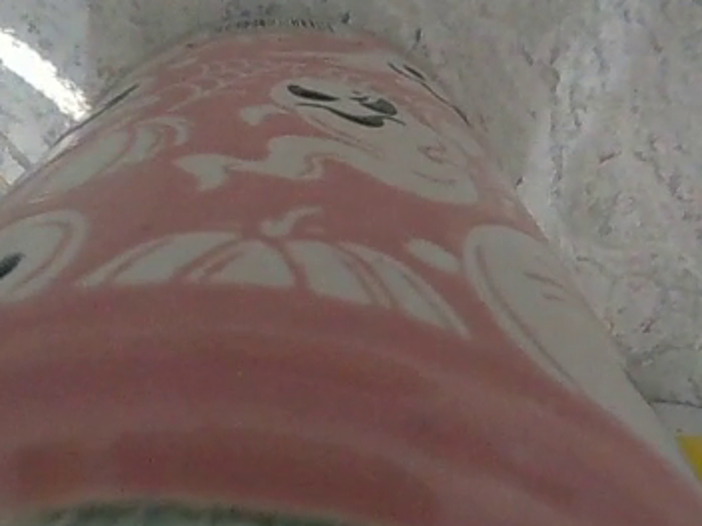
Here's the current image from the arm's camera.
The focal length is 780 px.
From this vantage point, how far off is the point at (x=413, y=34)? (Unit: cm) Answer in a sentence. The depth is 14.5 centimeters.
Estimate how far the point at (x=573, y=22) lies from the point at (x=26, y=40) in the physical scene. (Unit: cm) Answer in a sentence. It comes to 10.3 centimeters.
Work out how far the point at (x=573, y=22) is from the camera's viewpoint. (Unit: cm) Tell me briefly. About 14.5 centimeters.
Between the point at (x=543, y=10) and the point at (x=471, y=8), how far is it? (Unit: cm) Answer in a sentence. It's about 1.3 centimeters.
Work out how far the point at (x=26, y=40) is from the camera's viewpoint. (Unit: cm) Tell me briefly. Maybe 14.1 centimeters.
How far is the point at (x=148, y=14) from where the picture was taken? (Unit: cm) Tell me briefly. Depth: 14.1 centimeters.
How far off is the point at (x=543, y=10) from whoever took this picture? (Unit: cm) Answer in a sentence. Its depth is about 14.4 centimeters.
